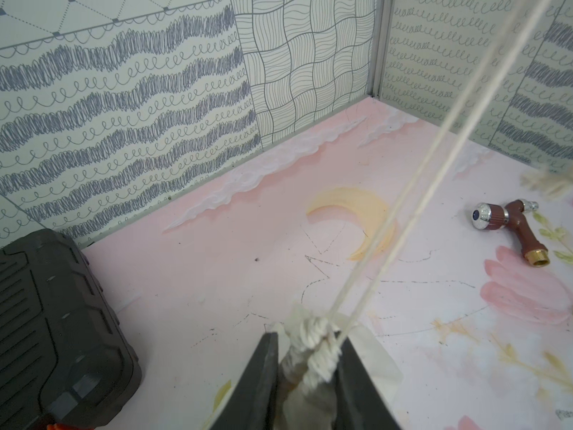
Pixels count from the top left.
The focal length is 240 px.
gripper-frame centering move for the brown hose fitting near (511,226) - right: 31.9cm and down: 10.1cm
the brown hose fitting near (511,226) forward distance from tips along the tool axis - 25.6cm
